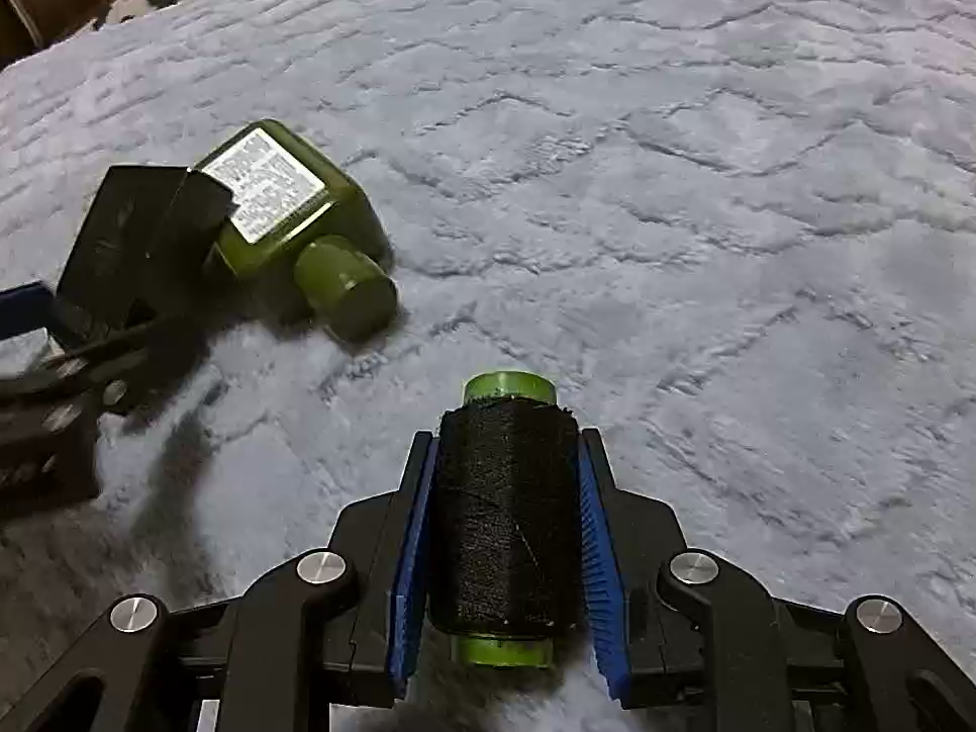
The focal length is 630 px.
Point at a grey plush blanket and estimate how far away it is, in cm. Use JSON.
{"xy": [907, 258], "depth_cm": 15.5}
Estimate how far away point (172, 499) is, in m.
0.148
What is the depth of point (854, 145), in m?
0.198
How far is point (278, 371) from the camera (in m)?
0.174
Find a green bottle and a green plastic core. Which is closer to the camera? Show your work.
Green bottle: at (301, 240), depth ~ 17.5 cm
Green plastic core: at (503, 381), depth ~ 11.9 cm
Comparison: 11.9 < 17.5
Answer: green plastic core
